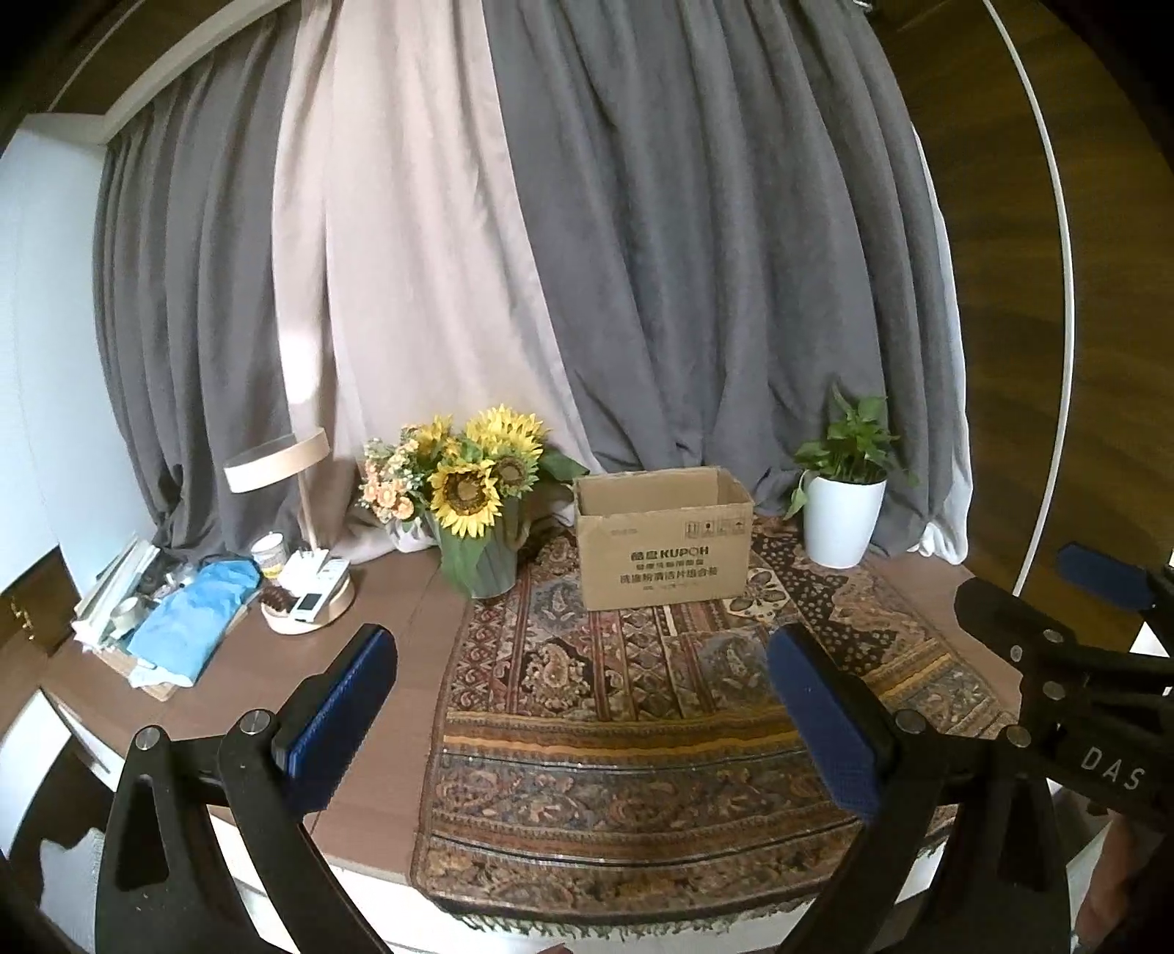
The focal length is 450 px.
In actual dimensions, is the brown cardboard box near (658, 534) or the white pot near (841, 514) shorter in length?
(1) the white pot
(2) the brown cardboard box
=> (1) the white pot
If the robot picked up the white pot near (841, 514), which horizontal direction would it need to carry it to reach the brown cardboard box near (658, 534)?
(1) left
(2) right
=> (1) left
